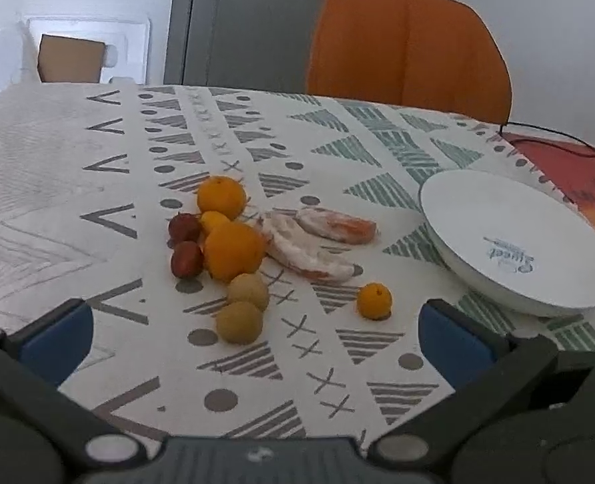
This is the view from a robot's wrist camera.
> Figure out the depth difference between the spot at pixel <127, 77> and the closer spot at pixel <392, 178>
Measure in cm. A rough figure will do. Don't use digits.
one hundred eighteen centimetres
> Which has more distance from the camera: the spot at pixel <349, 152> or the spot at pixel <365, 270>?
the spot at pixel <349, 152>
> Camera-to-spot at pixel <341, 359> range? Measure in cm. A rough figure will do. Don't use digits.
thirty-one centimetres
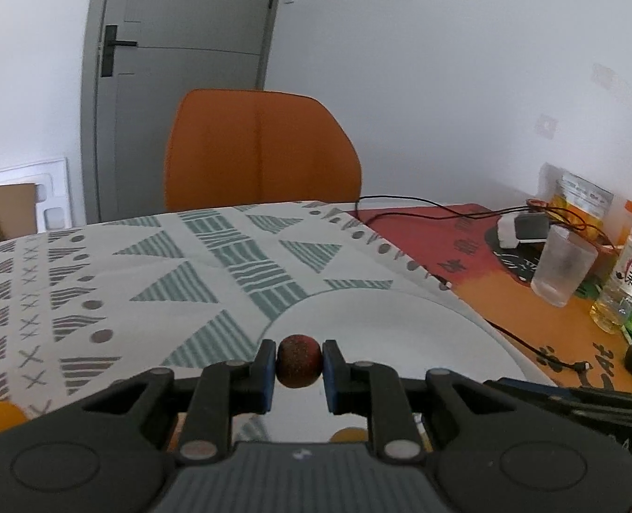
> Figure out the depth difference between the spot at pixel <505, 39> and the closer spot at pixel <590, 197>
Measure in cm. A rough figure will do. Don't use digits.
ten centimetres
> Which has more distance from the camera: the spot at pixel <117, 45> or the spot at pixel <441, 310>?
the spot at pixel <117, 45>
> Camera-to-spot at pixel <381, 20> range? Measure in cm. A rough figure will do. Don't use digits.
ninety-seven centimetres
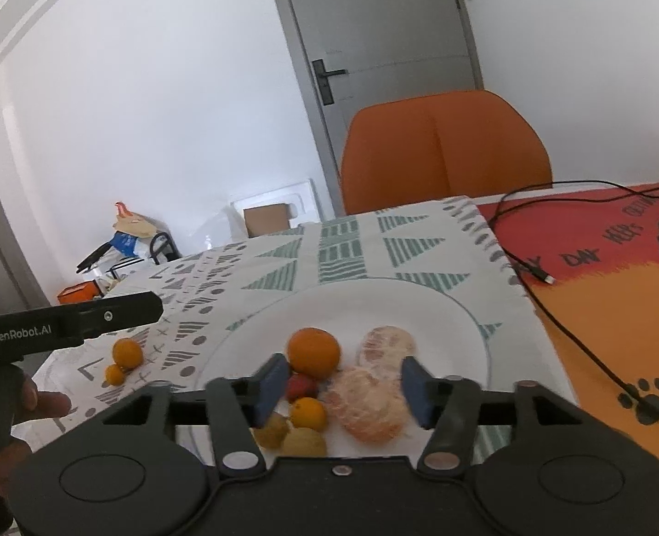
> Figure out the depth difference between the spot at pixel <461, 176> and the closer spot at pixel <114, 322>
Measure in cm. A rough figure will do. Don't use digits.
fifty-seven centimetres
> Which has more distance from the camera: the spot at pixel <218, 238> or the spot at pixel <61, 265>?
the spot at pixel <61, 265>
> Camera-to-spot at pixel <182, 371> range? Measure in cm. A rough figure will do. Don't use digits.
thirty-two centimetres
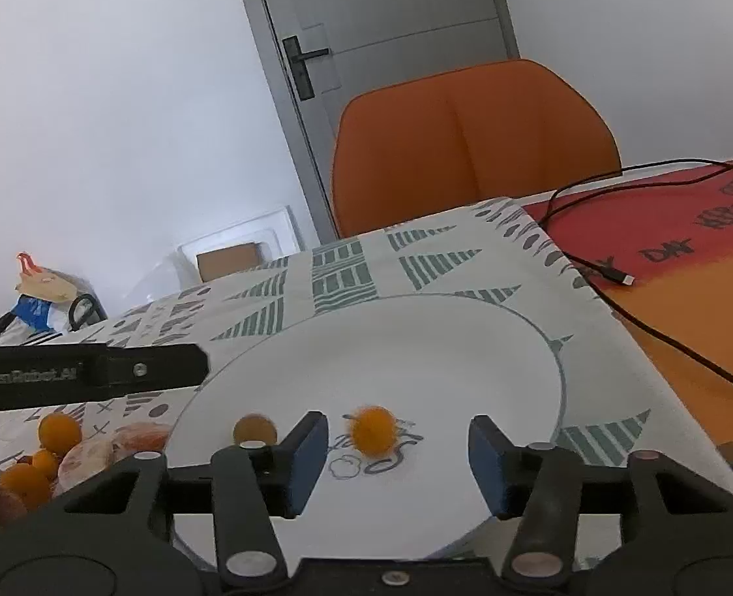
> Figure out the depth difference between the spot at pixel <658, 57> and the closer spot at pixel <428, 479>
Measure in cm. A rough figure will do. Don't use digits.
fifty-nine centimetres
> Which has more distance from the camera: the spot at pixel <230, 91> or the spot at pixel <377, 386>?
the spot at pixel <230, 91>
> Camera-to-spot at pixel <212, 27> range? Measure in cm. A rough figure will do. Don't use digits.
one hundred forty-nine centimetres
